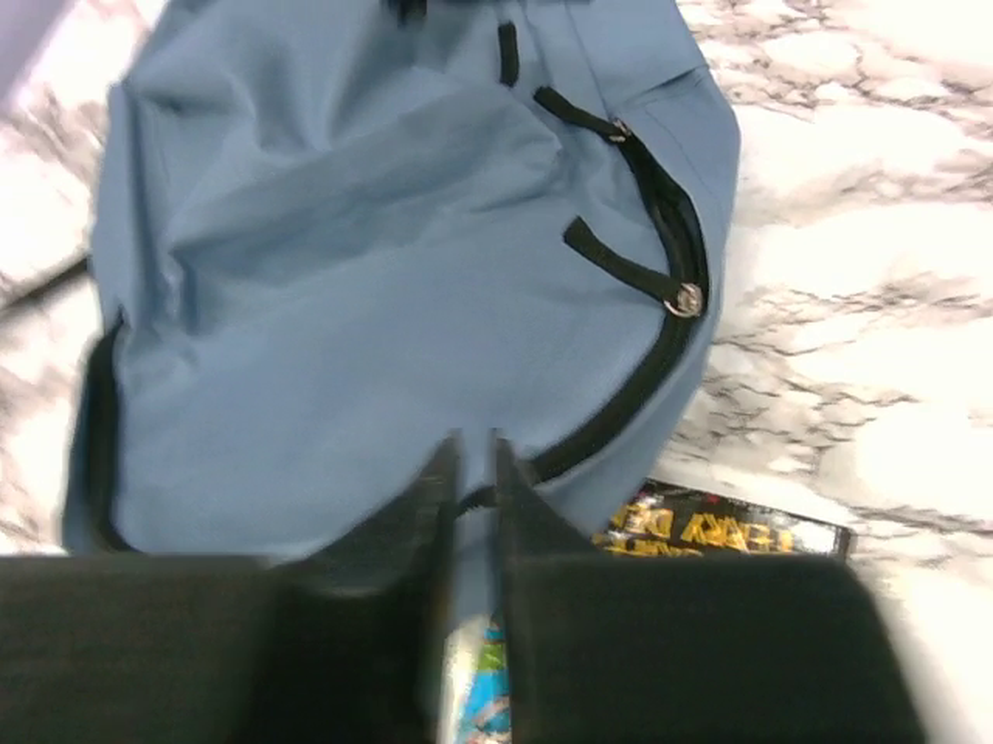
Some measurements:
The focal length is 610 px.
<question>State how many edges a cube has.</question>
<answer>A cube has twelve edges.</answer>
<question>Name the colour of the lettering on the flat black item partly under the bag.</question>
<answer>Yellow</answer>
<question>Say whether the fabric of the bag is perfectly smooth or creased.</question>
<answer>Creased</answer>
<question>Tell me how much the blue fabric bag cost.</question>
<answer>I can't tell what the bag cost from a photo.</answer>
<question>The black zip at (664,337) - right of the hand or not?</question>
<answer>yes</answer>
<question>With 1.5 inches more along my pointing direction, would I still be short of the black zip at (664,337)?</question>
<answer>yes</answer>
